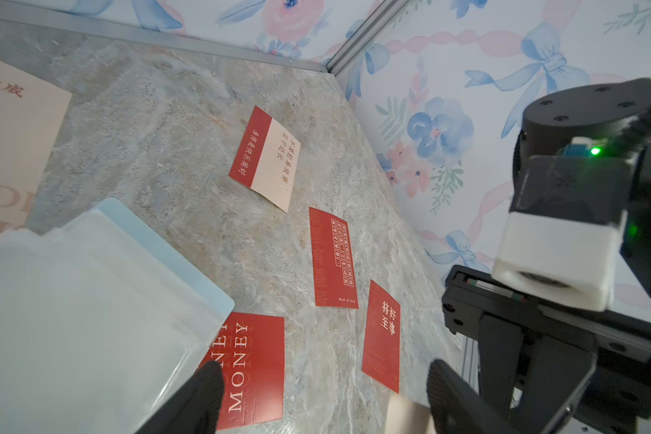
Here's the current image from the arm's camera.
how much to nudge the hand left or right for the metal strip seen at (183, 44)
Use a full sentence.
For the fingers to line up with the metal strip seen at (183, 44), the hand should shift 0.194 m left.

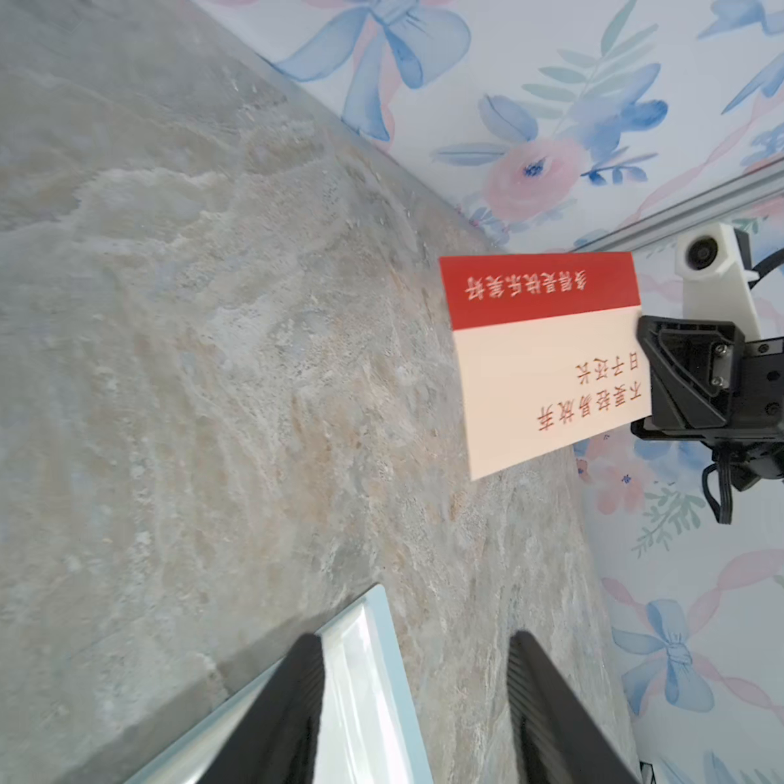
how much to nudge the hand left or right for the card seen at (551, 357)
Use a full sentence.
For the fingers to line up with the card seen at (551, 357), the hand should shift 0.067 m right.

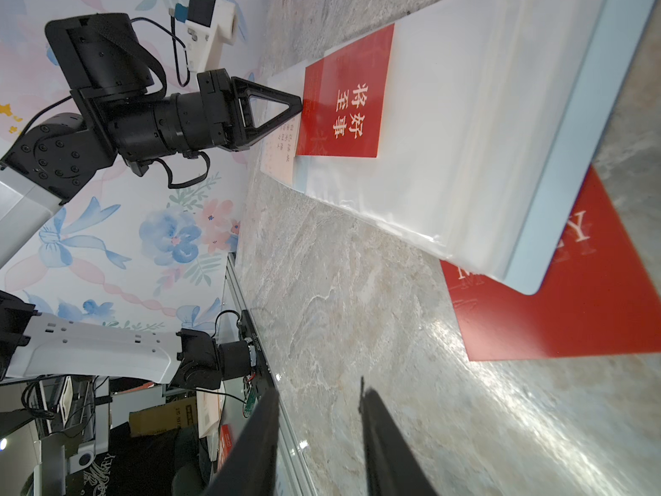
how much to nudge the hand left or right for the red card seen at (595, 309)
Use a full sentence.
For the fingers to line up with the red card seen at (595, 309), the hand should shift 0.125 m right.

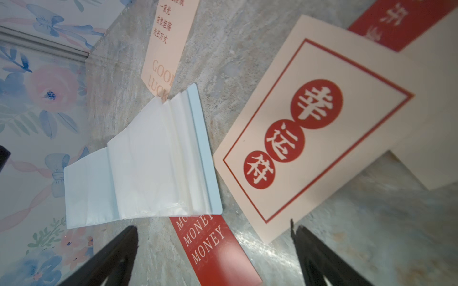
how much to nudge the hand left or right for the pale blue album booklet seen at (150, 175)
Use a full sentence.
For the fingers to line up with the pale blue album booklet seen at (150, 175), the hand should shift 0.114 m left.

